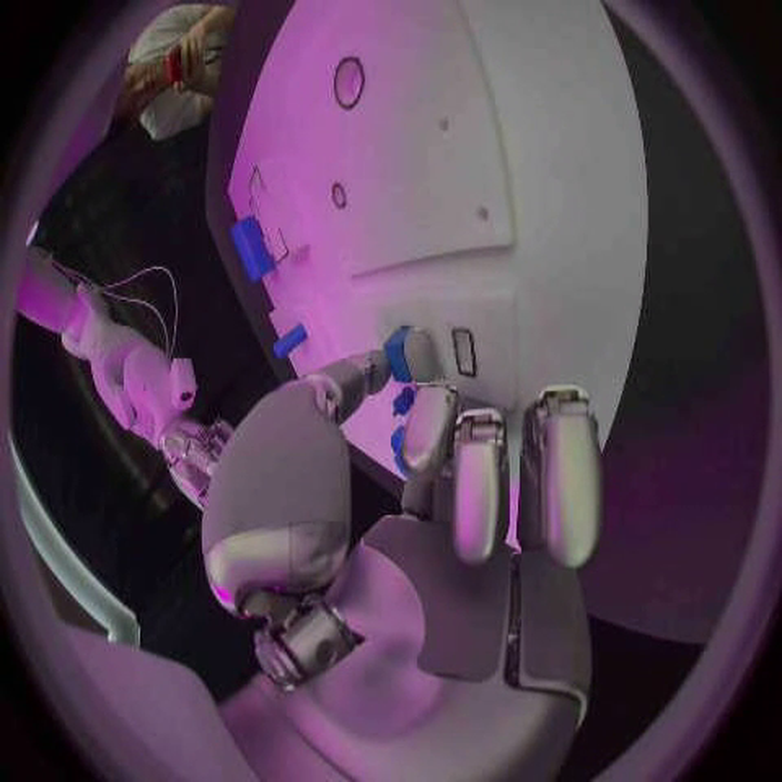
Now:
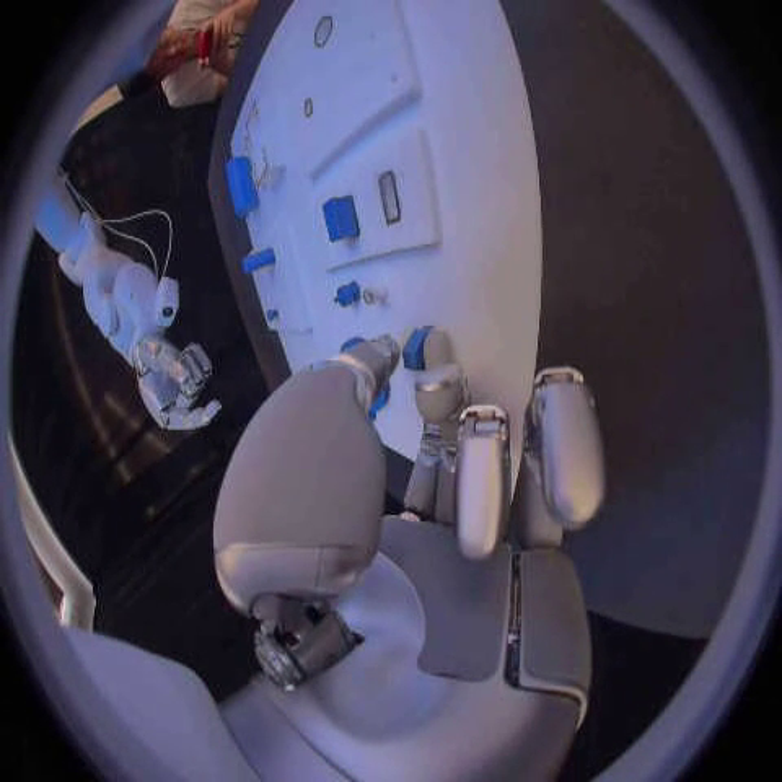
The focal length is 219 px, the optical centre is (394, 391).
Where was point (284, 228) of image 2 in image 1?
[316, 309]
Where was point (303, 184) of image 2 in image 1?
[339, 277]
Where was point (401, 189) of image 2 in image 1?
[480, 352]
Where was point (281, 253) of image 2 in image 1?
[313, 330]
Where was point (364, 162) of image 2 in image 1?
[430, 297]
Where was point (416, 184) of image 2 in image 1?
[498, 353]
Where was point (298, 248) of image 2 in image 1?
[337, 335]
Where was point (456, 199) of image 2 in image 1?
[538, 374]
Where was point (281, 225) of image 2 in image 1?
[310, 304]
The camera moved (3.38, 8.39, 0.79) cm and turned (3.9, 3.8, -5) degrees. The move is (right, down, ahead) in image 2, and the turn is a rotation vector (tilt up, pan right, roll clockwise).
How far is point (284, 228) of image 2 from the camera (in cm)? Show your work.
Match in image 1: (316, 309)
Lens distortion: too large to triangulate
Depth by eye: about 19.7 cm
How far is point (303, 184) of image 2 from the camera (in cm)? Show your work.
Match in image 1: (339, 277)
Lens distortion: too large to triangulate
Depth by eye: about 15.3 cm
